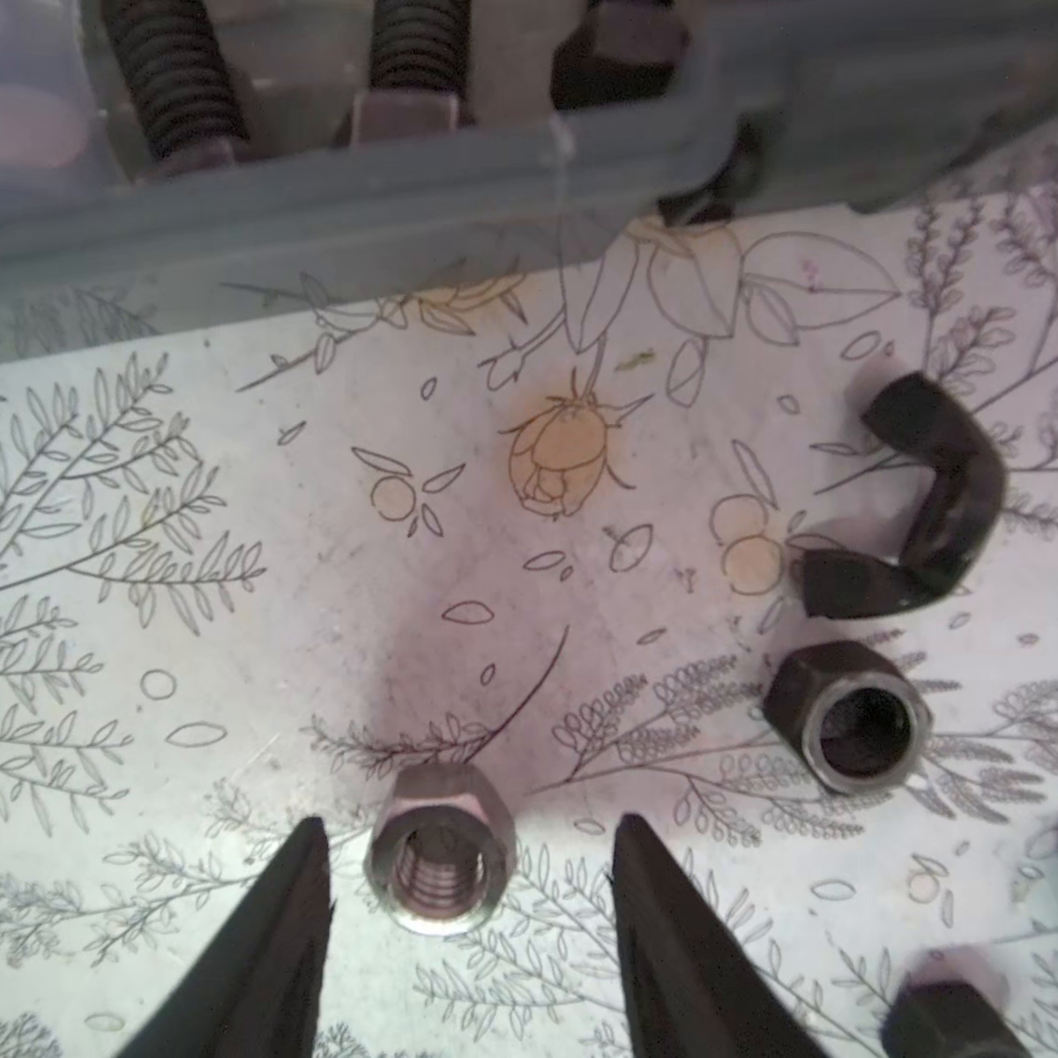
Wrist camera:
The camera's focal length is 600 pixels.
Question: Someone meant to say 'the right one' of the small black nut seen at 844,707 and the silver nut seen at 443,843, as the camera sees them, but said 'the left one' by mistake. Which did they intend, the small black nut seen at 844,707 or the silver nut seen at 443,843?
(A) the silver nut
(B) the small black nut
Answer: B

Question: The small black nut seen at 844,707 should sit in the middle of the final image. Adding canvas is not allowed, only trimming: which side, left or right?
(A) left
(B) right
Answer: A

